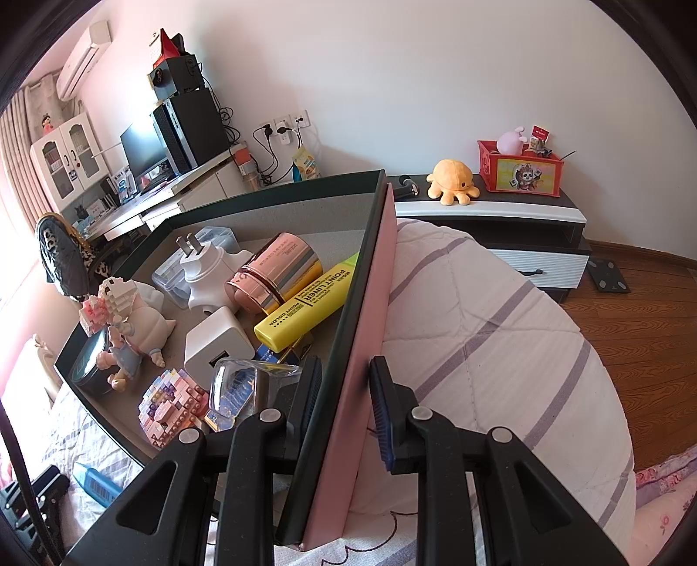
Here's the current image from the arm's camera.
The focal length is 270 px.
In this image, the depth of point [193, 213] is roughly 10.6 in.
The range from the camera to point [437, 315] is 6.1 in.
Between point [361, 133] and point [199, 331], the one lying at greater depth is point [361, 133].
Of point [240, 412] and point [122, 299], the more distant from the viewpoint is point [122, 299].
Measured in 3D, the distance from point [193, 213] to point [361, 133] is 39.6 in.
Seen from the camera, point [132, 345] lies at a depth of 6.3 in.
